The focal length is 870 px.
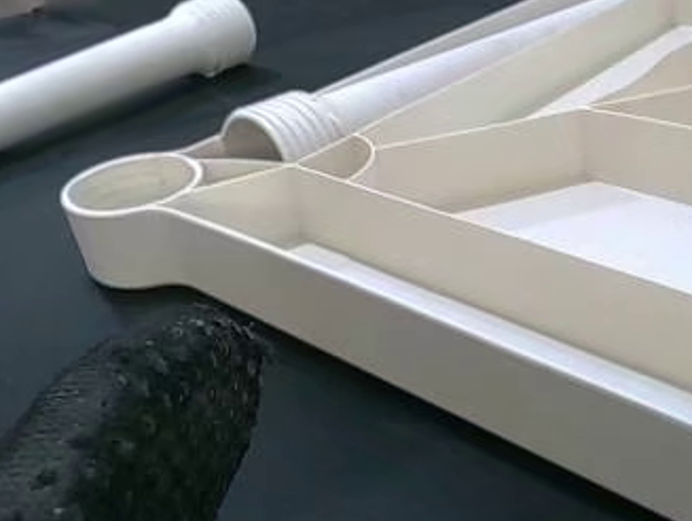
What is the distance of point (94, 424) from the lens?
7.5 cm

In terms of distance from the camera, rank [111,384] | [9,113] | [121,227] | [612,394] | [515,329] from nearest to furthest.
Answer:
1. [111,384]
2. [612,394]
3. [515,329]
4. [121,227]
5. [9,113]

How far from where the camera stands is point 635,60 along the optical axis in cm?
49.3

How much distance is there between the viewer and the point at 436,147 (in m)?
0.363

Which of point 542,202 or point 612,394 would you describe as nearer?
point 612,394

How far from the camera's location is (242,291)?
0.322m

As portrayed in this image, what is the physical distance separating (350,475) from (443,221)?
100mm

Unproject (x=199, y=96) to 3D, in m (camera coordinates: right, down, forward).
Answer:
(-0.087, -0.100, 0.534)

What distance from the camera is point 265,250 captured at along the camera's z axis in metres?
0.306

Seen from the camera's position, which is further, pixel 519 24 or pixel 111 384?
pixel 519 24

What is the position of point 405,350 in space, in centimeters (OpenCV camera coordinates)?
(1.9, 2.8, 27.0)

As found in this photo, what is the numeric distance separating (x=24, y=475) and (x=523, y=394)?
0.188 meters

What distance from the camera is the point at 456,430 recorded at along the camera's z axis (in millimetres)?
261

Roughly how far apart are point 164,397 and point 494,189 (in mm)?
301

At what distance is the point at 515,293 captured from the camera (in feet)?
0.953

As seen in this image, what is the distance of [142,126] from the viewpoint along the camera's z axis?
0.502 metres

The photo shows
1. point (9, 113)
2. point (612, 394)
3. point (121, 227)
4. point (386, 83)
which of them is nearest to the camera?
point (612, 394)

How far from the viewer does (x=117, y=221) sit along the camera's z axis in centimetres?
34.0

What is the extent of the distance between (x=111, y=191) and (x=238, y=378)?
11.23 inches

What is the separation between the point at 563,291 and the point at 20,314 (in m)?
0.209

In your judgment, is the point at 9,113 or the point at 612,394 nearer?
the point at 612,394

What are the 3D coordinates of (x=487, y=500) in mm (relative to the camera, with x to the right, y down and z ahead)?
(39, 66, 235)

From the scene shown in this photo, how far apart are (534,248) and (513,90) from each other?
177 millimetres
